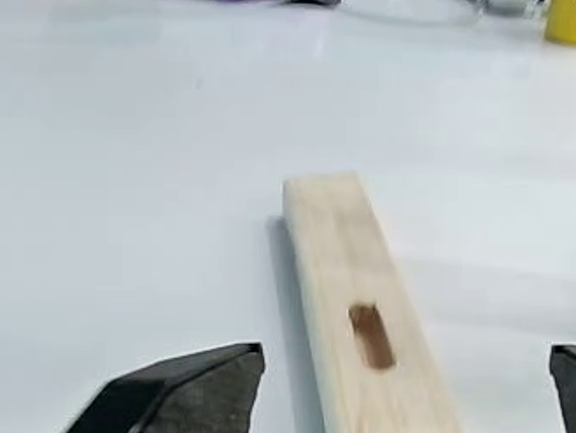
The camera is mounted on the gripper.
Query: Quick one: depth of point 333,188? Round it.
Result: about 10 in
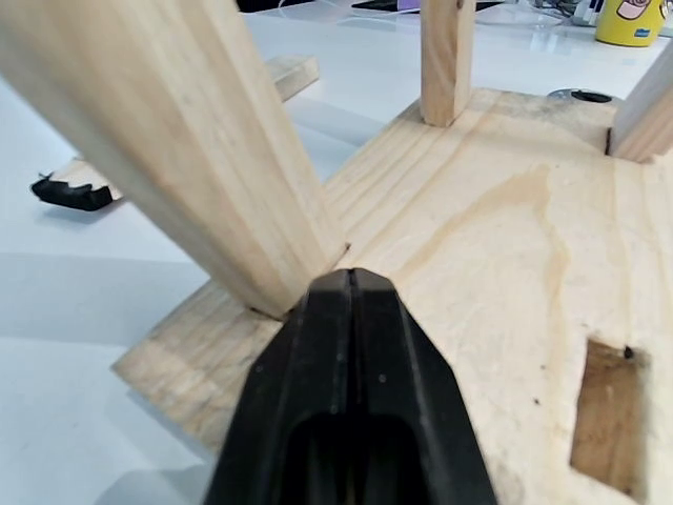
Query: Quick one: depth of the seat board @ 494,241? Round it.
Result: about 4 in
